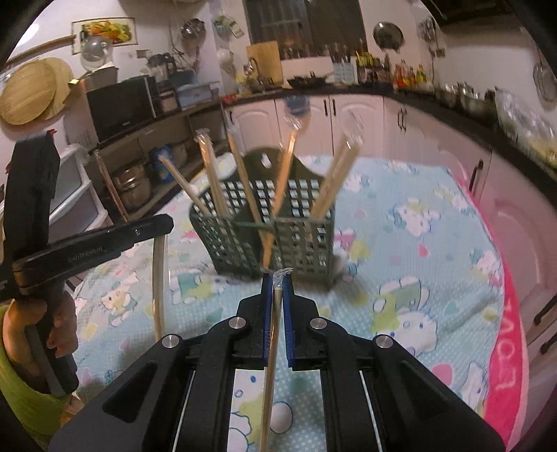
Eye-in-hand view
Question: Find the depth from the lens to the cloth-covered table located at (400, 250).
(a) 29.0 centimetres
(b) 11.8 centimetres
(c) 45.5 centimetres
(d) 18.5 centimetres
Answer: (a)

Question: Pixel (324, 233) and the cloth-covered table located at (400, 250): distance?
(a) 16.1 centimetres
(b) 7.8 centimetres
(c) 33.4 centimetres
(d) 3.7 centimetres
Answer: (a)

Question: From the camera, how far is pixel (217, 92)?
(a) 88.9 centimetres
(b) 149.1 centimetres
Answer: (b)

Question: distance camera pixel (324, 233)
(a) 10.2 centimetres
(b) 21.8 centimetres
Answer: (b)

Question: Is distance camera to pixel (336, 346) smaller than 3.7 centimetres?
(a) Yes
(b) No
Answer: (b)

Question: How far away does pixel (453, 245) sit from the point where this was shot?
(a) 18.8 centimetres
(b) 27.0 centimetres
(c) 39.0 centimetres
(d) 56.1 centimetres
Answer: (b)

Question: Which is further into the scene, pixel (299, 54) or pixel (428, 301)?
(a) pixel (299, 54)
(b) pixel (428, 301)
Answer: (a)

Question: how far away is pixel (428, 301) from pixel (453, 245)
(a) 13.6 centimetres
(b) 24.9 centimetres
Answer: (a)

